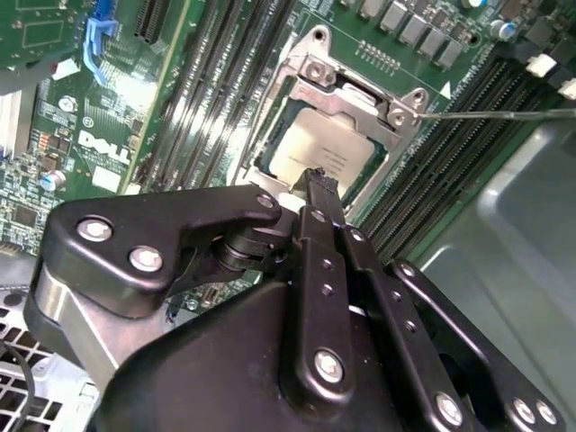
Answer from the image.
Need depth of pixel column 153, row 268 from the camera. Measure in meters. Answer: Approximately 0.070 meters.
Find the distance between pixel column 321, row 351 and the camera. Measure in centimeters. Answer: Its depth is about 6.7 centimeters.
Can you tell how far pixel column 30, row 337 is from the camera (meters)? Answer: I'd say 0.242 meters.
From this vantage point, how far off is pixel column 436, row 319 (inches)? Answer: The depth is 4.3 inches.
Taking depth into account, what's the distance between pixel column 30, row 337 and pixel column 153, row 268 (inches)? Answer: I'd say 9.4 inches.
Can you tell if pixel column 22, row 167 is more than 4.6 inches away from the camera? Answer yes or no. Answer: yes
